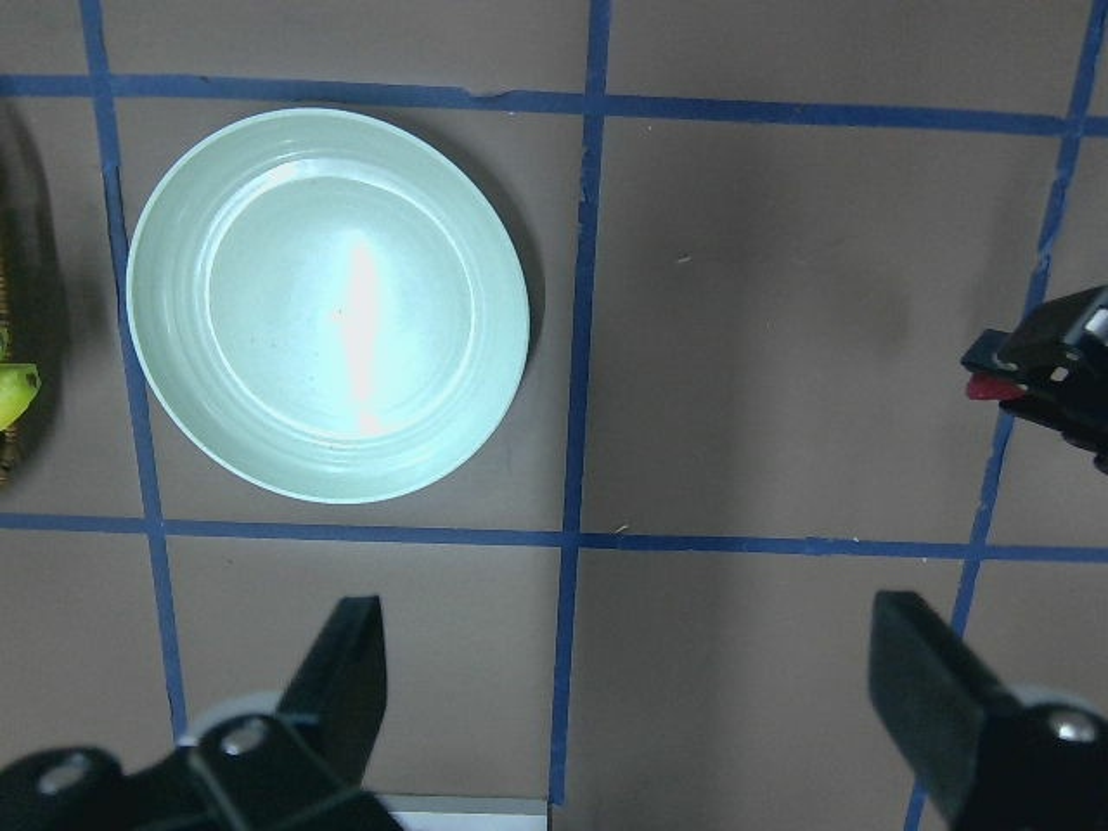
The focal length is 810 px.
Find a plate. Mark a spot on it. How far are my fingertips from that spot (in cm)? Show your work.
Where the fingertips would meet: pixel (626, 610), depth ≈ 15.9 cm
Plate: pixel (329, 293), depth ≈ 41.9 cm
Ahead = object depth − fingertip depth = 41.9 − 15.9 = 26.0 cm
Right of the fingertips ≈ -13.5 cm
Down from the fingertips ≈ -10.1 cm
Straight-line distance = √(ahead² + right² + down²) = √(26.0² + (-13.5)² + (-10.1)²) = 31.0 cm
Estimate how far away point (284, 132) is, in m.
0.380
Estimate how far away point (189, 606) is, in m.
0.484
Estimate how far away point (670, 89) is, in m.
0.395
